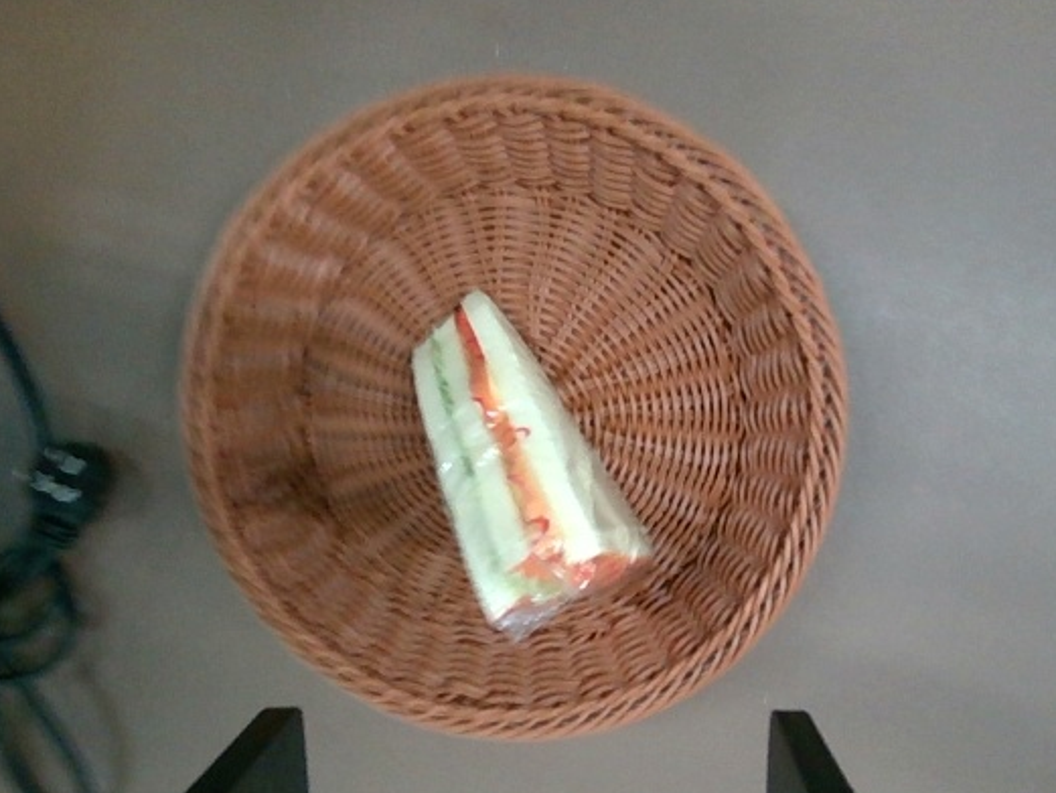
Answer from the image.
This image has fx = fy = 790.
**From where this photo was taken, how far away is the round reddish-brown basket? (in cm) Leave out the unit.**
33.5

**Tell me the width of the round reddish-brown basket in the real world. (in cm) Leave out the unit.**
28.9

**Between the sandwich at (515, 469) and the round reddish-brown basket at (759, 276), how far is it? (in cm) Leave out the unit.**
13.5

